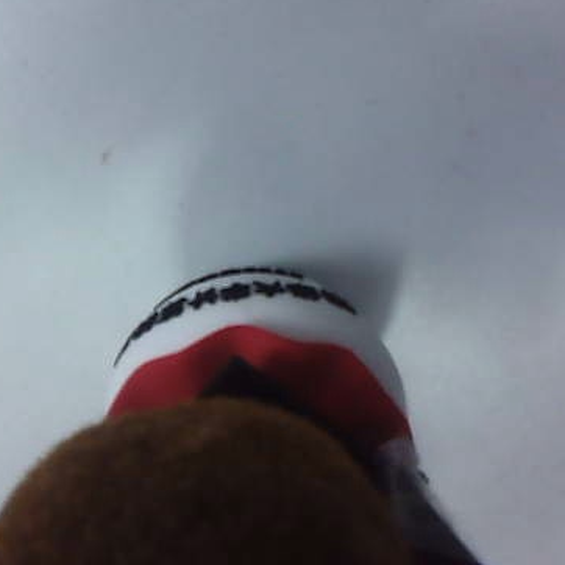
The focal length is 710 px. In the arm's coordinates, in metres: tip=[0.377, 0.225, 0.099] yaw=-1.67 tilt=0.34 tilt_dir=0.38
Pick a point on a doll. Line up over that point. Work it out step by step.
Doll: pixel (259, 348)
Spot straight below the gripper: (201, 394)
Offset right in the image ~ 0.009 m
Offset up in the image ~ 0.005 m
Image right, in the arm's axes = (cos(yaw), sin(yaw)) = (cos(-1.67), sin(-1.67)) = (-0.099, -0.995)
Image up, in the arm's axes = (-sin(yaw), cos(yaw)) = (0.995, -0.099)
Move = offset right * image right + offset up * image up = 0.009 * (-0.099, -0.995) + 0.005 * (0.995, -0.099) = (0.004, -0.009) m
Target = tip + move = (0.377, 0.225) + (0.004, -0.009) = (0.381, 0.216) m
Length of the move = sqrt(0.004**2 + (-0.009)**2) = 0.010 m
Lined up to begin with (within 0.02 m)? 0.010 < 0.02, so yes
